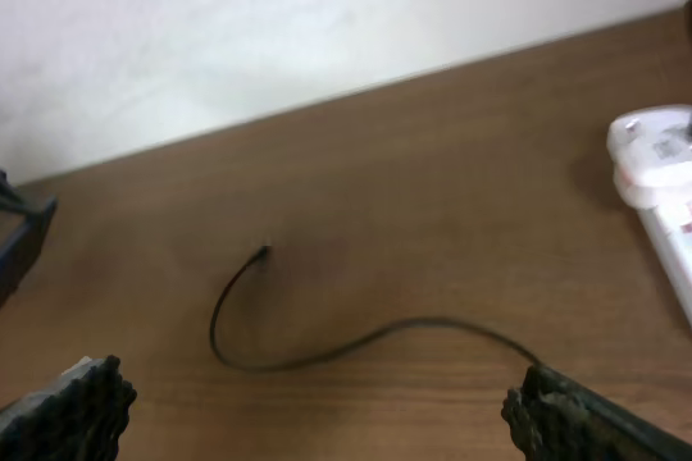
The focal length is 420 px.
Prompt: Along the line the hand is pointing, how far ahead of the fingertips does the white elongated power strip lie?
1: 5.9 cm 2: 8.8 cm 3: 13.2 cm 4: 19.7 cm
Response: 4

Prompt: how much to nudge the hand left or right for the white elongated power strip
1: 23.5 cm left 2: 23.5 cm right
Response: 2

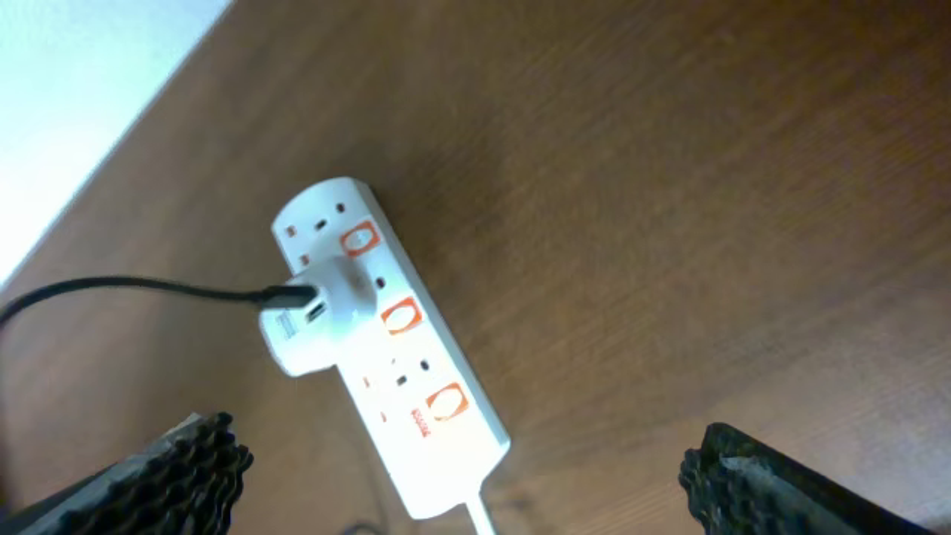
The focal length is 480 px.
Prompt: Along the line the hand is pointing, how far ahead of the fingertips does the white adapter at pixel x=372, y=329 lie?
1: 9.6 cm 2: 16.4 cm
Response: 2

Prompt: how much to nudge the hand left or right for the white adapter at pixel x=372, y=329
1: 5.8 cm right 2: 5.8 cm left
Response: 2

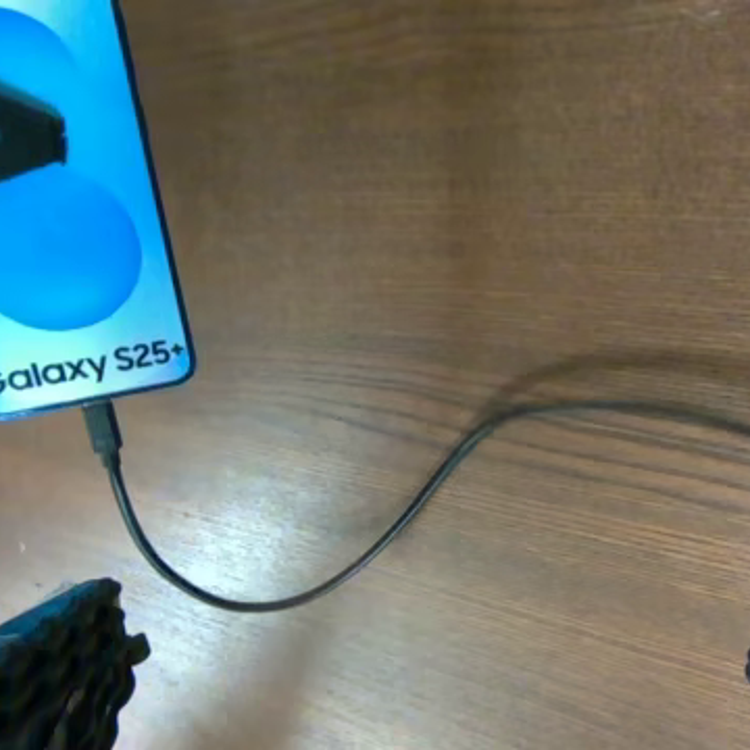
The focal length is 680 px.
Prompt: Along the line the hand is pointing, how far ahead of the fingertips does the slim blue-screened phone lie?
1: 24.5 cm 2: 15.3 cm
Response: 2

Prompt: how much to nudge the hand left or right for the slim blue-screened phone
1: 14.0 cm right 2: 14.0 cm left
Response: 2

